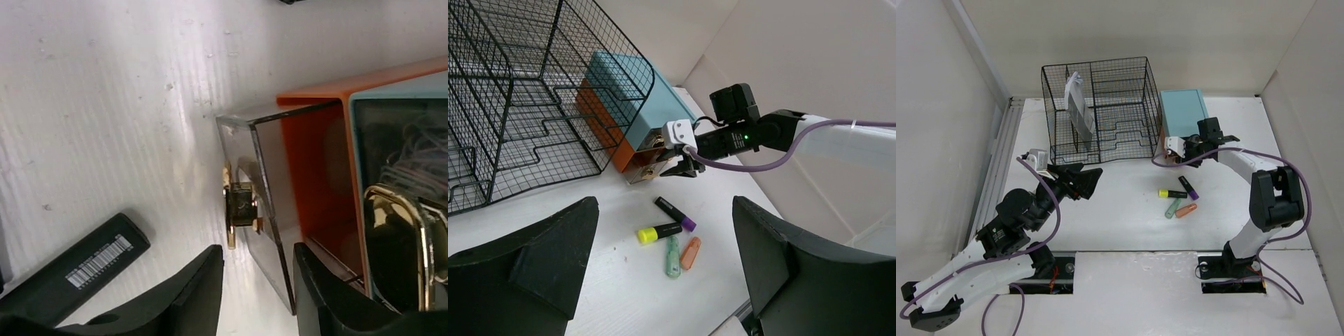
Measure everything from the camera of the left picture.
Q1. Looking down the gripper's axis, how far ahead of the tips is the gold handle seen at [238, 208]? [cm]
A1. 1.7

